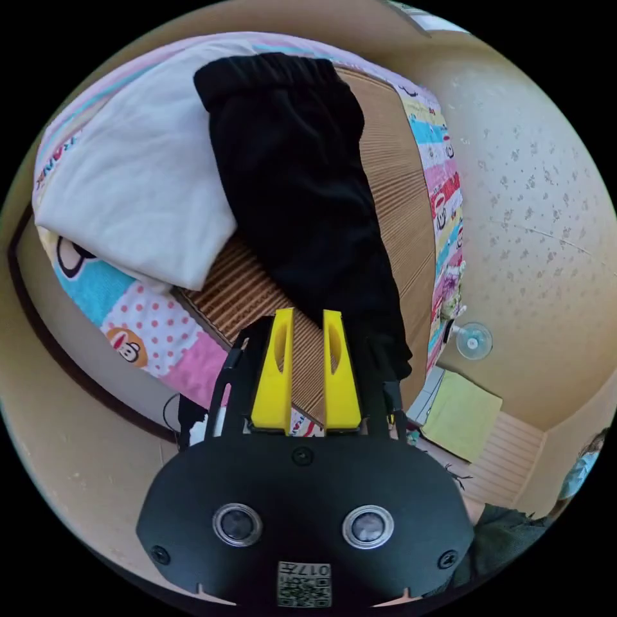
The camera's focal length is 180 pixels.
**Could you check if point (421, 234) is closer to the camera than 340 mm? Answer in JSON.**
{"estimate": false}

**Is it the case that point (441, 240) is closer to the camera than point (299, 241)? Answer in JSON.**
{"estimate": false}

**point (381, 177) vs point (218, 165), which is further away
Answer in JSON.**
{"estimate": "point (381, 177)"}

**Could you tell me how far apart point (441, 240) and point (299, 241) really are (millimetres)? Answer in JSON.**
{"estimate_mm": 1038}

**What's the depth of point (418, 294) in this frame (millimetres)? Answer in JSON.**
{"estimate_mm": 831}

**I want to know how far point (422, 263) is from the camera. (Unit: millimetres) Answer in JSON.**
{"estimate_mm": 759}

